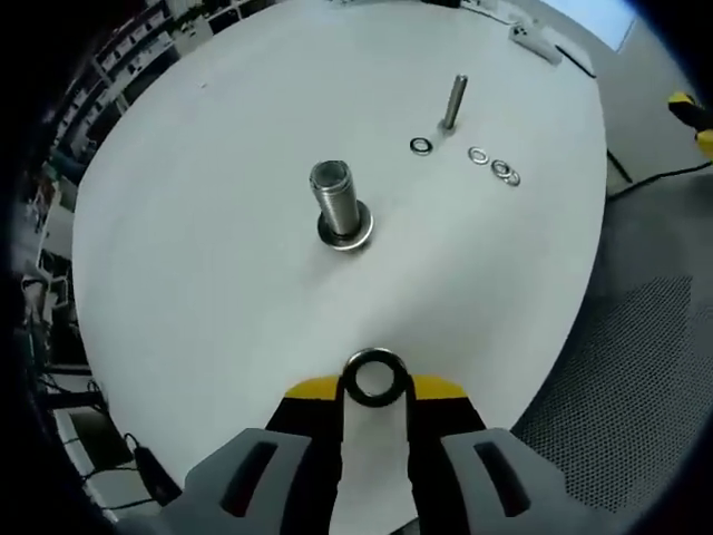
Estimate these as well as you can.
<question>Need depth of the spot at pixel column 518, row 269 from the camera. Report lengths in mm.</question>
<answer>156mm, roughly.</answer>
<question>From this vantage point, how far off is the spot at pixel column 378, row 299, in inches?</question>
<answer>6.1in, roughly.</answer>
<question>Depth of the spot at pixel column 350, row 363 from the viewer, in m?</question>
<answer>That's 0.142m.</answer>
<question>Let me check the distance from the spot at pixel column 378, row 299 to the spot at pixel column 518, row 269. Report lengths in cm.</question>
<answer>Roughly 11.0cm in a straight line.</answer>
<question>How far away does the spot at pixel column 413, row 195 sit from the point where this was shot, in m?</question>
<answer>Estimated at 0.169m.</answer>
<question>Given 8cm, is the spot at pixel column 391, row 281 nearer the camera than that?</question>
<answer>no</answer>
